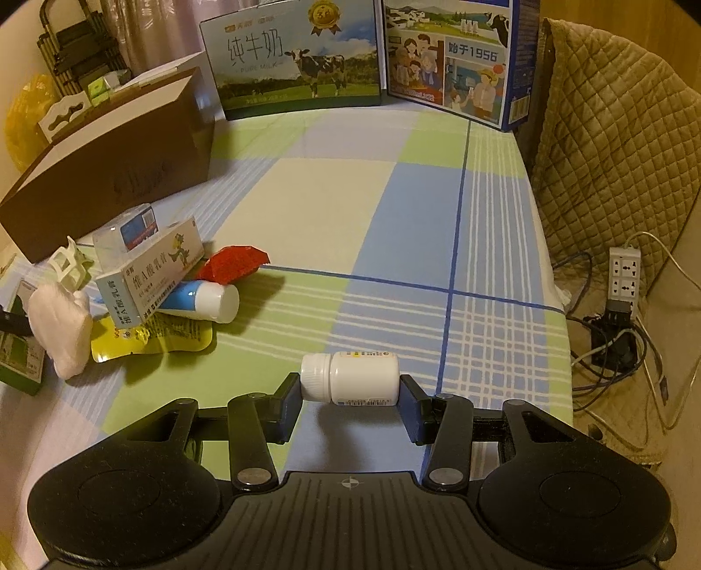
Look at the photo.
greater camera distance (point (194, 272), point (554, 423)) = point (194, 272)
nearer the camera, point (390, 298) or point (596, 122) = point (390, 298)
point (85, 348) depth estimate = 0.190m
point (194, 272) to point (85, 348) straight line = 0.120m
